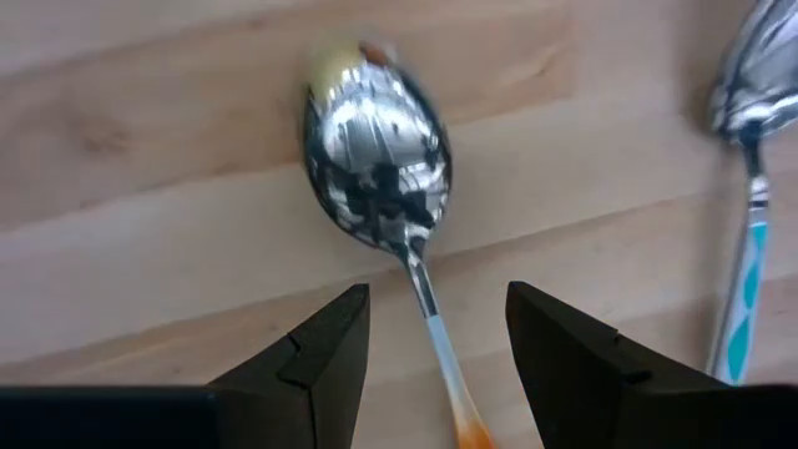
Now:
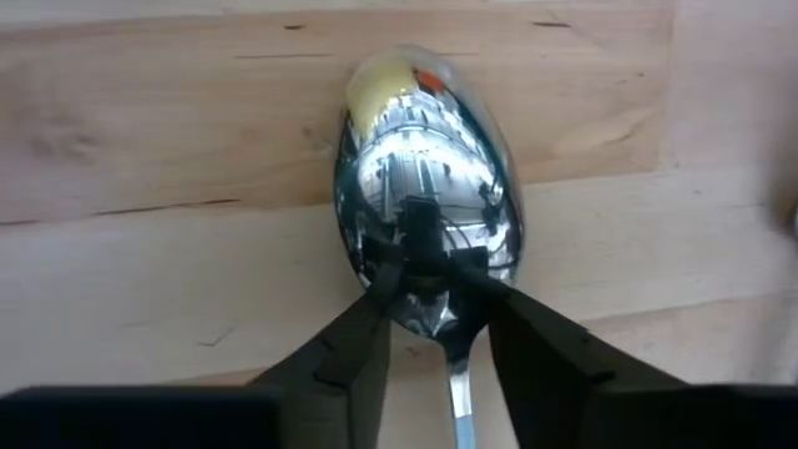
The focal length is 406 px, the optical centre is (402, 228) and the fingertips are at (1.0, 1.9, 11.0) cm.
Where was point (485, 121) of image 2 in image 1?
[422, 88]
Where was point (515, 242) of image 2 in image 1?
[448, 173]
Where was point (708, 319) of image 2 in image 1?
[650, 220]
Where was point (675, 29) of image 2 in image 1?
out of view
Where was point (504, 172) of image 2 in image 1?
[438, 125]
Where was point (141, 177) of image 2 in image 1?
[157, 160]
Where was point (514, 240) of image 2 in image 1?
[447, 171]
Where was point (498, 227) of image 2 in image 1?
[436, 165]
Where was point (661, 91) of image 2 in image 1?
[567, 24]
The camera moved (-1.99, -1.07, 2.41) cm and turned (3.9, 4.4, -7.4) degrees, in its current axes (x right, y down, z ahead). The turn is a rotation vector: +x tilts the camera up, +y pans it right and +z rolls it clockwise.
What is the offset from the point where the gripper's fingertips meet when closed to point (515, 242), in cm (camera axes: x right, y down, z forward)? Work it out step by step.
Match in image 1: (448, 173)
Lens distortion: small
With the camera's turn undone = (448, 173) rotated by (-3.9, -4.4, 7.4) degrees = (421, 205)
Shift in x = 421 - 515 = -94 px
Pixels from centre = 421 - 402 = 19 px
Depth = (focal length * move right - pixels from centre * move ahead) / shift = (406 * (-1.99) - 19 * 2.41) / (-94) = (-807.94 - 45.79) / (-94) = -853.73 / (-94) = 9.1 cm
Right of the camera = (x - centre x) * depth / focal length = (515 - 402) * 9.1 / 406 = 2.5 cm
Down from the camera = (y - centre y) * depth / focal length = (242 - 228) * 9.1 / 406 = 0.3 cm
From the fingertips = (right, down, depth) - fingertips = (2.5, 0.3, 9.1) - (1.0, 1.9, 11.0) = (1.5, -1.6, -1.9) cm
Is that point where the fingertips would close? no
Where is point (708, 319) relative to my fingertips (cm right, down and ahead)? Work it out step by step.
Match in image 1: (650, 220)
Lens distortion: small
With the camera's turn undone = (650, 220) rotated by (-3.9, -4.4, 7.4) degrees = (607, 276)
Shift in x = 607 - 708 = -101 px
Pixels from centre = 607 - 402 = 205 px
Depth = (focal length * move right - pixels from centre * move ahead) / shift = (406 * (-1.99) - 205 * 2.41) / (-101) = (-807.94 - 494.05) / (-101) = -1301.99 / (-101) = 12.9 cm
Right of the camera: about 9.9 cm
Down from the camera: about 2.9 cm
From the fingertips = (right, down, depth) - fingertips = (9.9, 2.9, 12.9) - (1.0, 1.9, 11.0) = (8.9, 1.0, 1.9) cm
Is that point where the fingertips would close? no
